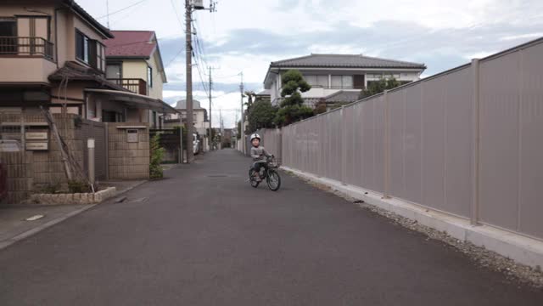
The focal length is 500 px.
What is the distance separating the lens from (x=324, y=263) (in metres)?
5.96

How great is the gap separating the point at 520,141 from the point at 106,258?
513cm

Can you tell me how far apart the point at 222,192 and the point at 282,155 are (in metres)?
12.6

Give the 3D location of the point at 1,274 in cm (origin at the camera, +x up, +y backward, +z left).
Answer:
(-135, -555, 301)

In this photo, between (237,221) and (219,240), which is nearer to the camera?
(219,240)

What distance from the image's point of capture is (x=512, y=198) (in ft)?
19.1

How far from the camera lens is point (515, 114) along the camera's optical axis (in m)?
5.79

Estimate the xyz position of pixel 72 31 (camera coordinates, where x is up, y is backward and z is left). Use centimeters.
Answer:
(512, -2112, 842)

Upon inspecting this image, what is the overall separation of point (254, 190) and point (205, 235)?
6.78 m

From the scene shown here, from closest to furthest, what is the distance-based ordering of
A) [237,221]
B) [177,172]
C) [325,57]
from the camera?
[237,221], [177,172], [325,57]

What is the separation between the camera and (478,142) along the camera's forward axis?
21.5ft

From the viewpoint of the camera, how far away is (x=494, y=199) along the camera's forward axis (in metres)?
6.18

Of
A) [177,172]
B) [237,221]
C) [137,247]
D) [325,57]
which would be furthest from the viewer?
[325,57]

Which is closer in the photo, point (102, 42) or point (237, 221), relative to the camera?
point (237, 221)

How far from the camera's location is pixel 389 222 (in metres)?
8.73

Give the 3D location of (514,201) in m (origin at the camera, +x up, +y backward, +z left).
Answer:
(-0.55, -5.77, -2.81)

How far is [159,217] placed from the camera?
9625 mm

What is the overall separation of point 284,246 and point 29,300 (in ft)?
10.7

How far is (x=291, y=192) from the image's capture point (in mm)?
14039

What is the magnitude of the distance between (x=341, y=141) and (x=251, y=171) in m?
3.16

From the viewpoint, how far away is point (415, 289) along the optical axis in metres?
4.91

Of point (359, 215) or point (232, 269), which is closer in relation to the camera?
point (232, 269)

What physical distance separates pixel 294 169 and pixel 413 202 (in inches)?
532
